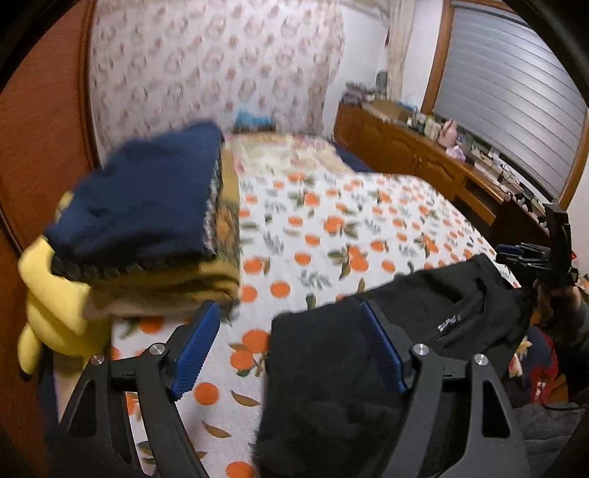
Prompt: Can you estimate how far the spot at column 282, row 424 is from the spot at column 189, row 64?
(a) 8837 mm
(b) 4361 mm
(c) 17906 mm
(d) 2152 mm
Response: d

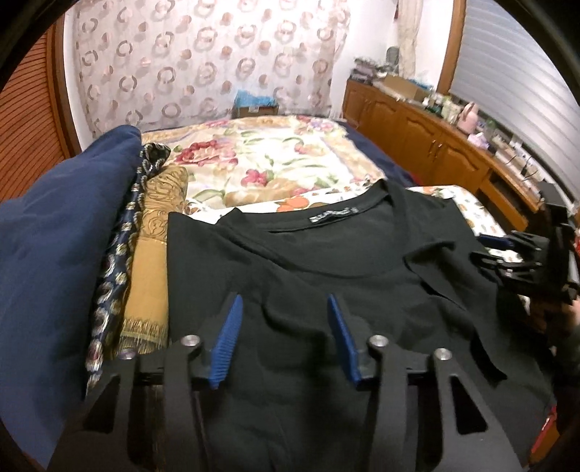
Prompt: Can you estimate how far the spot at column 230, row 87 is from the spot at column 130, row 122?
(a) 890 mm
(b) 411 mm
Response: a

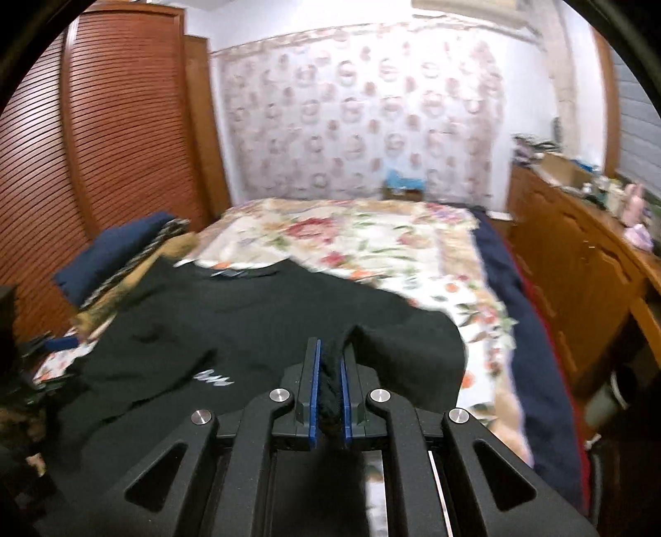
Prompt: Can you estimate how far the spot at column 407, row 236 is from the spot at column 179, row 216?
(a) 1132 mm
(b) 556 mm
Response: a

